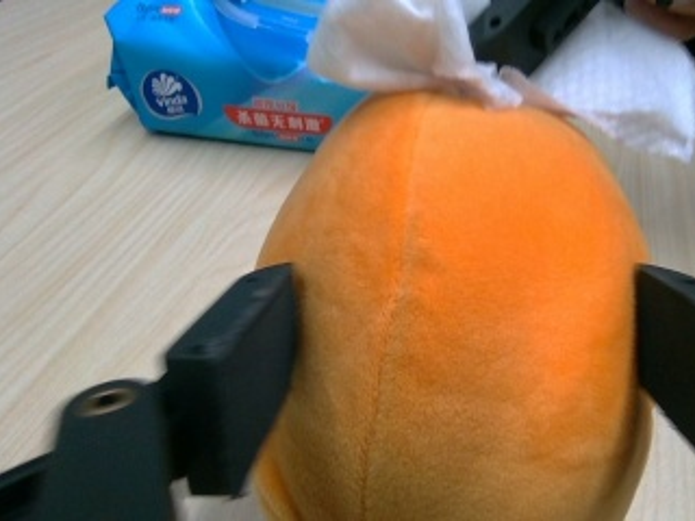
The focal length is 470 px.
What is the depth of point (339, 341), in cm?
7.9
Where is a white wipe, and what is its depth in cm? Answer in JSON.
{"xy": [418, 44], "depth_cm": 10.7}
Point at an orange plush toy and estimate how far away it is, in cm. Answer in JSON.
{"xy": [450, 315], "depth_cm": 7.5}
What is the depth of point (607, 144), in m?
0.30
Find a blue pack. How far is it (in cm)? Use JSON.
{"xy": [222, 81], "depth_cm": 24.6}
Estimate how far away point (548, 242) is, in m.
0.08
